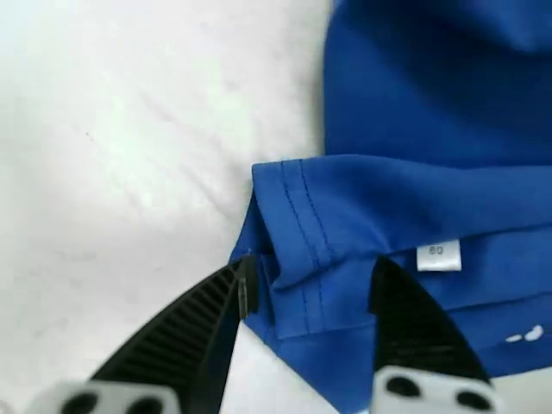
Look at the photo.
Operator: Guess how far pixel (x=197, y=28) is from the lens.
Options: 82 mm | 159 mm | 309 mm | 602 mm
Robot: 159 mm
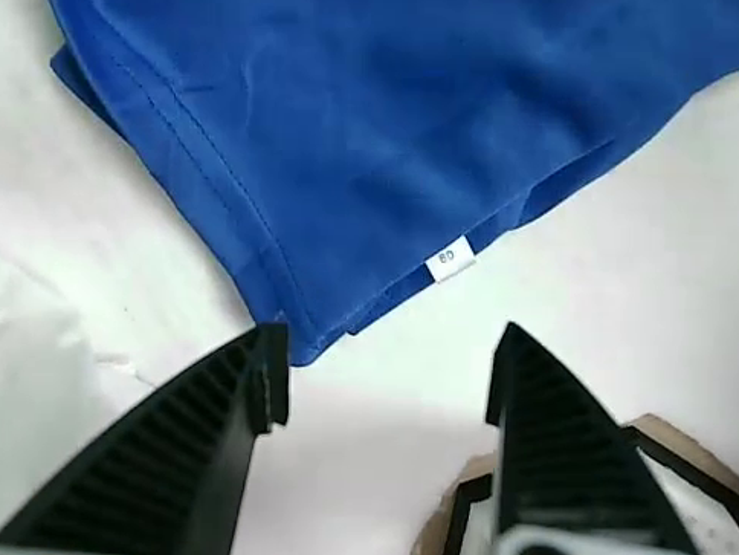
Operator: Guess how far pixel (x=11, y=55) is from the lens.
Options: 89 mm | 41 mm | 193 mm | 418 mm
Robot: 193 mm
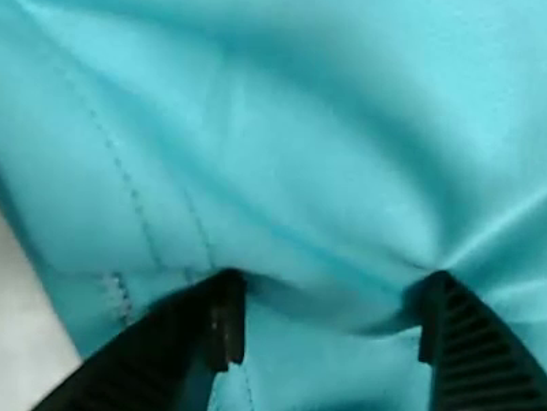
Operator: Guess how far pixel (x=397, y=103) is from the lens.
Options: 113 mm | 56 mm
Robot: 113 mm
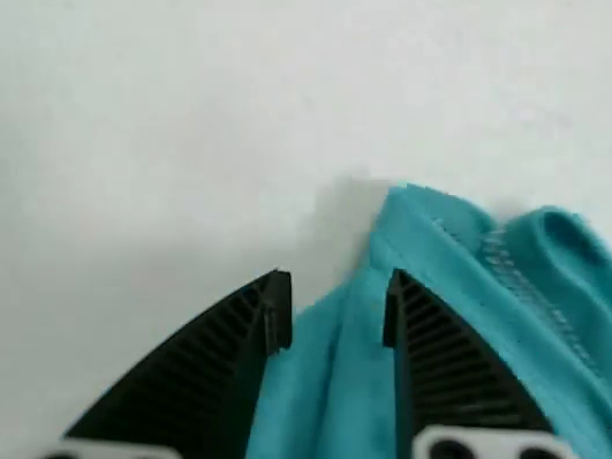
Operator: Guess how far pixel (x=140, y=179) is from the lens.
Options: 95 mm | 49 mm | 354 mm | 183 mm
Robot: 183 mm
